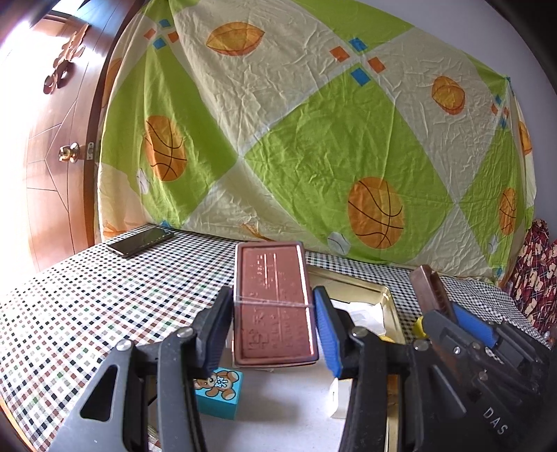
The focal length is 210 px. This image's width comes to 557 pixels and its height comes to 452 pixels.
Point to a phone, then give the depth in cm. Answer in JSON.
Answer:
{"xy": [141, 241], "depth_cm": 39.5}

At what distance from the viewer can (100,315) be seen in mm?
187

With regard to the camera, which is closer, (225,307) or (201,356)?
(201,356)

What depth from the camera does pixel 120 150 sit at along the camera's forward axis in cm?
43.5

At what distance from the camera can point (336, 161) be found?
407 mm

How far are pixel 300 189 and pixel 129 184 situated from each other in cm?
46.0

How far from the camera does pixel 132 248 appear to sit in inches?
14.13

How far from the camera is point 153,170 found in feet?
1.448

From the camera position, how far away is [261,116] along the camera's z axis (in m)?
0.391

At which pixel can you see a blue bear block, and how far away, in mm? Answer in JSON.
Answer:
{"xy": [219, 391], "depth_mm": 116}

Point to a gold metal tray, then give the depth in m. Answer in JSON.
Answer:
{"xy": [374, 290], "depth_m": 0.286}

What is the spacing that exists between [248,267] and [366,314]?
241 millimetres

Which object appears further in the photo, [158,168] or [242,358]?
[158,168]

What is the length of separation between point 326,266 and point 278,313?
0.358m

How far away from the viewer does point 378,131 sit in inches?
14.74

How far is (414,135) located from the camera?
1.196 ft

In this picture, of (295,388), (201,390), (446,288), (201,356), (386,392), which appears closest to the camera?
(386,392)

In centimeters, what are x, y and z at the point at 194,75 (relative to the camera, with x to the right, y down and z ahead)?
(-18.5, -38.7, 37.3)

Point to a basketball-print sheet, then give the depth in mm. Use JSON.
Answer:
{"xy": [313, 139], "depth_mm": 398}

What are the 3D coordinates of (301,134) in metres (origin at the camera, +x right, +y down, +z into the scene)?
(0.061, -0.212, 0.398)

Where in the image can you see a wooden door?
[59,139]

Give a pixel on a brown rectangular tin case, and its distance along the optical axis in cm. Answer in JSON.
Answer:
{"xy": [273, 306], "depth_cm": 10.6}

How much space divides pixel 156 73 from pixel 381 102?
546 mm
